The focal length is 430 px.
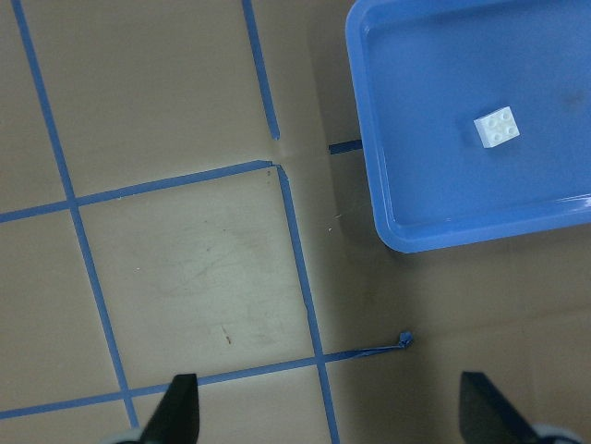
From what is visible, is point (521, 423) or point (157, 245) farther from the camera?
point (157, 245)

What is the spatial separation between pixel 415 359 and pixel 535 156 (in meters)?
0.27

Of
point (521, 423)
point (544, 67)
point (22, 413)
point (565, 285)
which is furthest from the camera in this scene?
point (22, 413)

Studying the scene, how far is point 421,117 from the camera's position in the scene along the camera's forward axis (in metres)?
0.46

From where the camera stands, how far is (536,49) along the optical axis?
0.45 meters

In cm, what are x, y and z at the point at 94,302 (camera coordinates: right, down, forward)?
(-24.2, 9.6, 50.4)

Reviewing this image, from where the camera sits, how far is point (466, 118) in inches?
18.25

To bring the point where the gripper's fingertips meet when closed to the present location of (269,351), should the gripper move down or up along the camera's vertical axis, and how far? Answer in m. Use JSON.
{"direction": "down", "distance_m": 0.096}

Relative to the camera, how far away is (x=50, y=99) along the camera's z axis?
468 millimetres

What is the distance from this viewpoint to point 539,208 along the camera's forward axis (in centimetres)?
47.0

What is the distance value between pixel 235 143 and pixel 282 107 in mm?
65

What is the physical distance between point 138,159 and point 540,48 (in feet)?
1.48

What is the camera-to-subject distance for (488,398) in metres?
0.12

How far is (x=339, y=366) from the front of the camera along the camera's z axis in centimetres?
51.2

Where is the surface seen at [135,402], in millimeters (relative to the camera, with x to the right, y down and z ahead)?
(-202, 223, 524)

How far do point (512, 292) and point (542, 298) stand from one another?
37 mm

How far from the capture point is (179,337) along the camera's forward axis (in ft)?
1.67

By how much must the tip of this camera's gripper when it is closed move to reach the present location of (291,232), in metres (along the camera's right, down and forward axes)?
(-0.021, -0.046, 0.327)

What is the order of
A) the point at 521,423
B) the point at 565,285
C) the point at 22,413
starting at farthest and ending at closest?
the point at 22,413 > the point at 565,285 > the point at 521,423

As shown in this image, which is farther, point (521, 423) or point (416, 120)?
point (416, 120)

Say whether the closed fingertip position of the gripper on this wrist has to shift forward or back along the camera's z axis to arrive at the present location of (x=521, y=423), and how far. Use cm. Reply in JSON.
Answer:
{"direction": "back", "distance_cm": 4.8}

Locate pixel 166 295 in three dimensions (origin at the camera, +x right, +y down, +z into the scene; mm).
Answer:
(-156, 87, 502)

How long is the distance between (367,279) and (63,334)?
0.37m

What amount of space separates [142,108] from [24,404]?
39.4cm

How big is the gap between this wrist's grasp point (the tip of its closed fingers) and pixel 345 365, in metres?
0.37

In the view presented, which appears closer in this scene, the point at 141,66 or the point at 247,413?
the point at 141,66

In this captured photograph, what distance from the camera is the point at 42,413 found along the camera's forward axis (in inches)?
20.79
